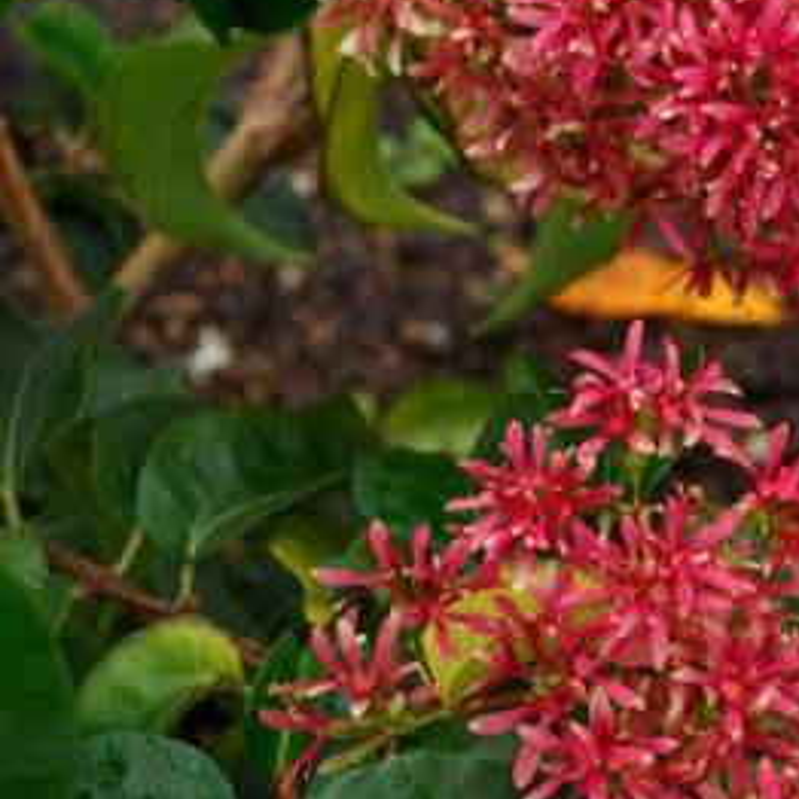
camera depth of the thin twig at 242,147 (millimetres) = 971
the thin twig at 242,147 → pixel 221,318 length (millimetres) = 310
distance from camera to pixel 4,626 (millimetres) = 590
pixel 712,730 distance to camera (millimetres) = 640
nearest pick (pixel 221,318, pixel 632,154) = pixel 632,154
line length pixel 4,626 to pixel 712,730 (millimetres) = 115
